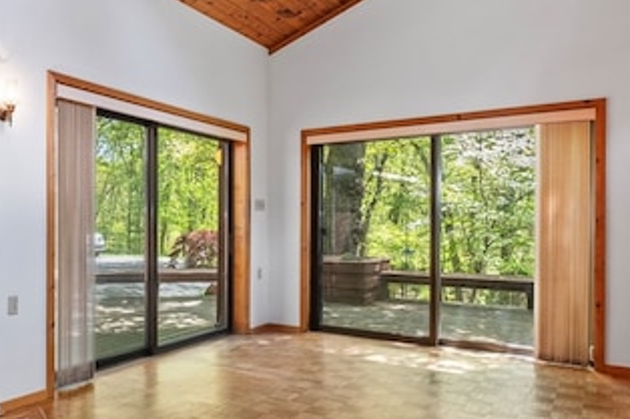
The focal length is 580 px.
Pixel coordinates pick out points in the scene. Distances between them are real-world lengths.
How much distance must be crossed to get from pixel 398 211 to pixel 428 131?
0.84m

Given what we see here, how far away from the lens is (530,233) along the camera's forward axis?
574 cm

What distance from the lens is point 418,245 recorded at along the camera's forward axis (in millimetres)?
6085

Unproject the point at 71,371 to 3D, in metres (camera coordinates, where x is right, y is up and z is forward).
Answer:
(-1.79, -1.20, 3.97)

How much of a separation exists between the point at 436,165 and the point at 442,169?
0.08 m

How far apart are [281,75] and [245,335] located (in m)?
2.95

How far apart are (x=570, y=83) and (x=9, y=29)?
14.9ft

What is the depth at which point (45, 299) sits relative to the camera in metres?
3.75

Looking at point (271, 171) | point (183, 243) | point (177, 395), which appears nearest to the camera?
point (177, 395)

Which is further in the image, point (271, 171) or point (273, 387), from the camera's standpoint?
point (271, 171)

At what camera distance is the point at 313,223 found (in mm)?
6635

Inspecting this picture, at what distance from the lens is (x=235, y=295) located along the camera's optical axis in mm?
6312

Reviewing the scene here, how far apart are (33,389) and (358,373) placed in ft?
8.31

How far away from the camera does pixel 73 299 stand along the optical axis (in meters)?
4.03

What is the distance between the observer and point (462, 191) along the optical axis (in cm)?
601

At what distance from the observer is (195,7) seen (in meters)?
5.47

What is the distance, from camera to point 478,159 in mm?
5989

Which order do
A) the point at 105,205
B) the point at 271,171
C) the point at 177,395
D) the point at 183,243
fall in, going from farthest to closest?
1. the point at 271,171
2. the point at 183,243
3. the point at 105,205
4. the point at 177,395

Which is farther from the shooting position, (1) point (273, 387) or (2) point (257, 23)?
(2) point (257, 23)

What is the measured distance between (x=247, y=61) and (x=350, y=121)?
1.30 m

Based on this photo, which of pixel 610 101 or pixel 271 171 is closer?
pixel 610 101

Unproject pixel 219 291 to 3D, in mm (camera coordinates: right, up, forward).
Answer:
(-1056, -894, 6192)

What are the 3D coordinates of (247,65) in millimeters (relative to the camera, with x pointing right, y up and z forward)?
(-776, 1579, 6422)
